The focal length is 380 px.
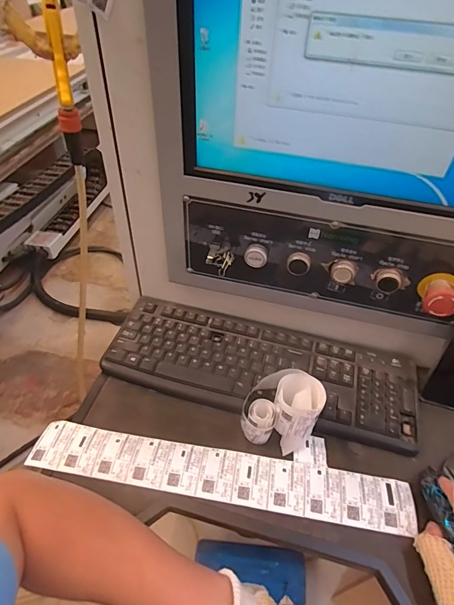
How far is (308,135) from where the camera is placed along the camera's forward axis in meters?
0.394

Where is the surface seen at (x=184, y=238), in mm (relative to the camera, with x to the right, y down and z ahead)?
(-57, -86, 507)

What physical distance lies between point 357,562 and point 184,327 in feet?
1.197

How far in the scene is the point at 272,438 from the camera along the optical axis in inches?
19.39

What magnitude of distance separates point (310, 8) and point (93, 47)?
0.224 meters

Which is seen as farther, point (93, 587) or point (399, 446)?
point (399, 446)

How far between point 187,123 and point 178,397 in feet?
1.126

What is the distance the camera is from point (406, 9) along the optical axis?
30.5cm

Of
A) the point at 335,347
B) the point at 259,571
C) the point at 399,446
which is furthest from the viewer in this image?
the point at 259,571

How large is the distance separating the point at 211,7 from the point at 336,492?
515 millimetres

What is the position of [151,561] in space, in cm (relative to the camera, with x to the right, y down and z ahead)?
(-7.0, 24.2, 35.4)

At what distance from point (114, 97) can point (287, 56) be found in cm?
19.7

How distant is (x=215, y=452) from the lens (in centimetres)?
47.6

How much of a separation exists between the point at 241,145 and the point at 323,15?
0.135 meters

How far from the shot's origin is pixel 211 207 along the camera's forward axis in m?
0.470

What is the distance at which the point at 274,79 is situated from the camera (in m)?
0.360

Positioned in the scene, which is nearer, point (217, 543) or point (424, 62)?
point (424, 62)

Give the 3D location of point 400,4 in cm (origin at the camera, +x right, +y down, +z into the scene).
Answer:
(13.9, -23.9, 30.4)

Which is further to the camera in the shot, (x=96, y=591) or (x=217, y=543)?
(x=217, y=543)

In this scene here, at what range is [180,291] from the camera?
2.086ft

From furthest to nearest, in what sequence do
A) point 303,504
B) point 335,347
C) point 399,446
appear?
point 335,347, point 399,446, point 303,504

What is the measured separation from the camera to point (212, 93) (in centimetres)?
38.5

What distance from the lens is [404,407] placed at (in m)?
0.508
